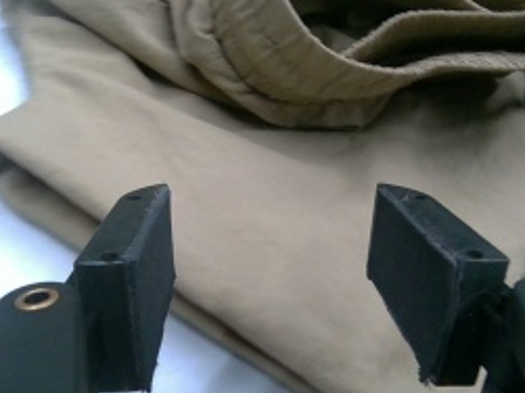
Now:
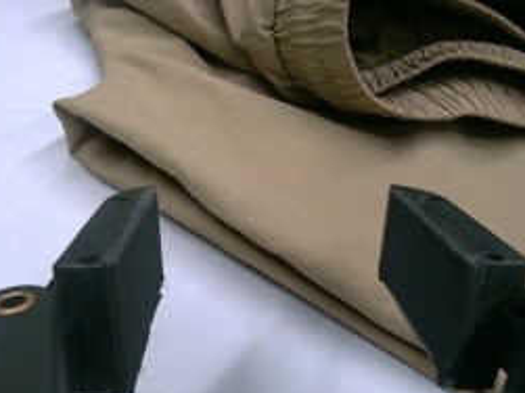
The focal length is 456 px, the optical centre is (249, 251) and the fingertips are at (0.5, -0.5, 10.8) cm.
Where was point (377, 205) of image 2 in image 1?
[327, 248]
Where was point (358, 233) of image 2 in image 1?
[306, 281]
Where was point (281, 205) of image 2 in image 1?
[224, 250]
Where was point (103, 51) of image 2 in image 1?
[31, 65]
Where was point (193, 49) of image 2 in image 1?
[135, 65]
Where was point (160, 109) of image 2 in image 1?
[90, 138]
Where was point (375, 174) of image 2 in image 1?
[327, 212]
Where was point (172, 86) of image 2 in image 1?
[107, 109]
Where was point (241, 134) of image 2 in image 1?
[182, 167]
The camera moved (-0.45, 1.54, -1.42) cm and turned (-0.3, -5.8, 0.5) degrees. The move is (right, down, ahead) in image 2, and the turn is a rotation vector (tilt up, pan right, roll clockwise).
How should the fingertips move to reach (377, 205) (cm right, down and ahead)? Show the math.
In image 1: (327, 248)
Lens distortion: small
Corrected for the turn = (327, 248) rotated by (0.3, 5.8, -0.5) degrees = (375, 245)
Parallax in y = 245 - 205 = 40 px
Pixels from centre = 245 - 251 = -6 px
Depth = (focal length * move down - pixels from centre * move ahead) / parallax = (456 * 1.54 - (-6) * (-1.42)) / 40 = (702.24 - 8.52) / 40 = 693.72 / 40 = 17.3 cm
Right of the camera = (x - centre x) * depth / focal length = (377 - 249) * 17.3 / 456 = 4.9 cm
Down from the camera = (y - centre y) * depth / focal length = (205 - 251) * 17.3 / 456 = -1.7 cm
Offset = (right, down, depth) - fingertips = (4.9, -1.7, 17.3) - (0.5, -0.5, 10.8) = (4.4, -1.2, 6.5) cm
Between the fingers? no
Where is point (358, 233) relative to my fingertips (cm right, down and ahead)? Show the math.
In image 1: (306, 281)
Lens distortion: small
Corrected for the turn = (306, 281) rotated by (0.3, 5.8, -0.5) degrees = (354, 278)
Parallax in y = 278 - 233 = 45 px
Pixels from centre = 278 - 251 = 27 px
Depth = (focal length * move down - pixels from centre * move ahead) / parallax = (456 * 1.54 - 27 * (-1.42)) / 45 = (702.24 - (-38.34)) / 45 = 740.58 / 45 = 16.5 cm
Right of the camera = (x - centre x) * depth / focal length = (358 - 249) * 16.5 / 456 = 3.9 cm
Down from the camera = (y - centre y) * depth / focal length = (233 - 251) * 16.5 / 456 = -0.7 cm
Offset = (right, down, depth) - fingertips = (3.9, -0.7, 16.5) - (0.5, -0.5, 10.8) = (3.4, -0.2, 5.7) cm
Between the fingers? no
